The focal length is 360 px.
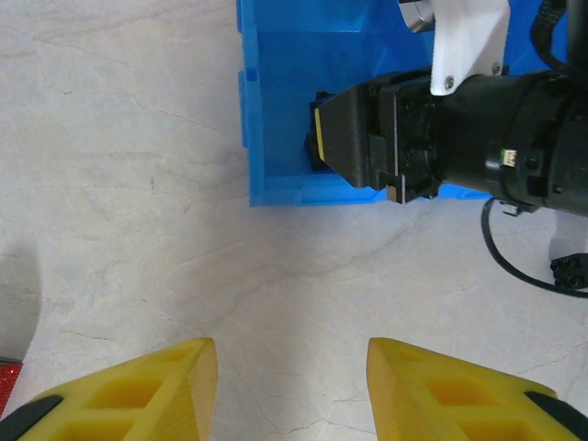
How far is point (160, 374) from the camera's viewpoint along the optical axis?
0.071 meters

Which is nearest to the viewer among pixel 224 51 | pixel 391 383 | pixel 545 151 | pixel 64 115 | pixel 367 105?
pixel 391 383

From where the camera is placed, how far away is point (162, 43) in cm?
39.3

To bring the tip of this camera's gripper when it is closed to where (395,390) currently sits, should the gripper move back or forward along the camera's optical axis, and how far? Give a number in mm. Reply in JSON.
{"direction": "back", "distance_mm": 22}

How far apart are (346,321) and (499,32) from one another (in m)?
0.232

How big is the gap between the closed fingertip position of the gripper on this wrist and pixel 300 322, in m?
0.223

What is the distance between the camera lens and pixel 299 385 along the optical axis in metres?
0.292

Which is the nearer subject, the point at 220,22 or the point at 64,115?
the point at 64,115

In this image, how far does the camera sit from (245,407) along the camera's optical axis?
0.283 metres

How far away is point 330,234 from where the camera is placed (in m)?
0.338

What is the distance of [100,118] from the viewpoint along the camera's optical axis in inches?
13.99

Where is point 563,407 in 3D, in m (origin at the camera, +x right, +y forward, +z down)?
(0.045, 0.059, 0.031)

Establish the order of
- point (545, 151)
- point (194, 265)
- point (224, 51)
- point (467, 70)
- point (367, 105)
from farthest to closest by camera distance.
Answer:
point (224, 51) > point (194, 265) > point (367, 105) > point (467, 70) > point (545, 151)

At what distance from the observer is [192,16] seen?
16.17 inches

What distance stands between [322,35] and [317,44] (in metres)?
0.015

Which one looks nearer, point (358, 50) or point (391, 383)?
point (391, 383)

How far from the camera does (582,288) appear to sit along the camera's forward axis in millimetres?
339

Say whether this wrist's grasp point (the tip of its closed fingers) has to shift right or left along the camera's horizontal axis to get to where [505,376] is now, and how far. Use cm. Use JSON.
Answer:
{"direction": "right", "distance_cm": 4.1}

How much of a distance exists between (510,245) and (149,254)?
343 mm

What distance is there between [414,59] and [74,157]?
32.4 centimetres

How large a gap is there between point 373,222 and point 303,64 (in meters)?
0.193

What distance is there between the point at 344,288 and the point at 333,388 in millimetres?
83

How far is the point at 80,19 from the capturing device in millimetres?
394

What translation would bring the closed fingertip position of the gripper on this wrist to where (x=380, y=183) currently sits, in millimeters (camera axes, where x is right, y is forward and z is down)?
(51, 111, -57)

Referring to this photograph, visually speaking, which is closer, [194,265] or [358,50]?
[194,265]

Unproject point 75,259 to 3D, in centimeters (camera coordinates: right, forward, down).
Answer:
(-18.3, 30.8, 3.3)

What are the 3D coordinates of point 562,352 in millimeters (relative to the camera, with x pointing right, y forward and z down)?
(247, 322, 118)
